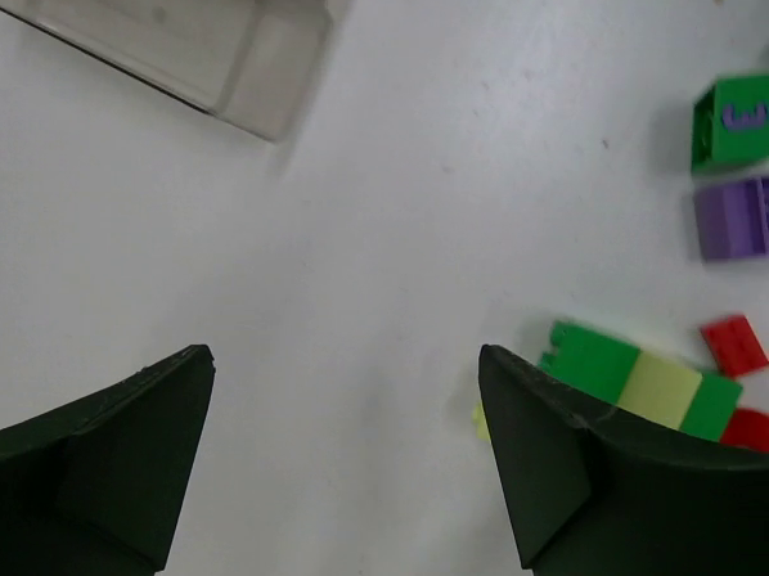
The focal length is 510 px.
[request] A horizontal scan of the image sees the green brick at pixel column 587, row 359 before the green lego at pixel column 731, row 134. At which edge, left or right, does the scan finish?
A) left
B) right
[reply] B
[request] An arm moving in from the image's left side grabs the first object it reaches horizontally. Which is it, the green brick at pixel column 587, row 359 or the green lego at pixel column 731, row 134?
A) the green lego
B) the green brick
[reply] B
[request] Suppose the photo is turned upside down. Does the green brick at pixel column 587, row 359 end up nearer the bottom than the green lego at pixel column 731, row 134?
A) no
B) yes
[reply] A
